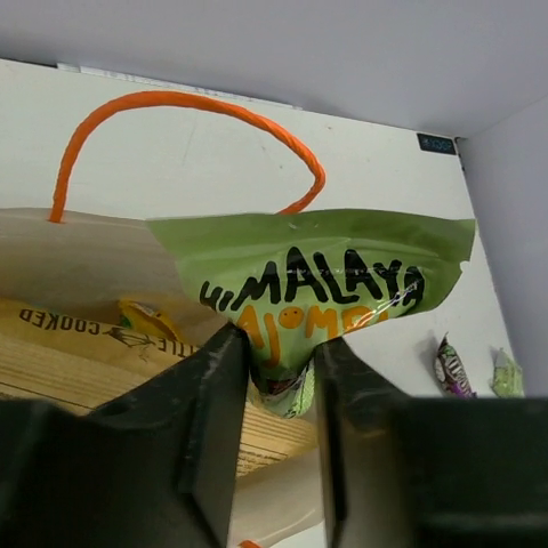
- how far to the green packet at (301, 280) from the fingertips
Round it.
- 3 centimetres.
